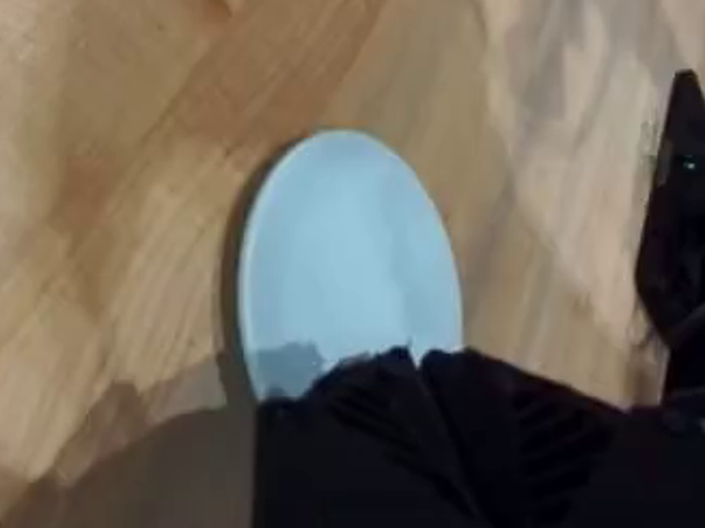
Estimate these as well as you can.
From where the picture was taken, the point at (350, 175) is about 26 centimeters away.
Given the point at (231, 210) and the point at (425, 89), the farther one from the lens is the point at (425, 89).
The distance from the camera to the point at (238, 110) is 23 centimeters.
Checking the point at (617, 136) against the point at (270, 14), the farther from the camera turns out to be the point at (617, 136).
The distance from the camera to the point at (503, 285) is 35 centimeters.
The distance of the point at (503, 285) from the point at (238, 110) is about 17 centimeters.
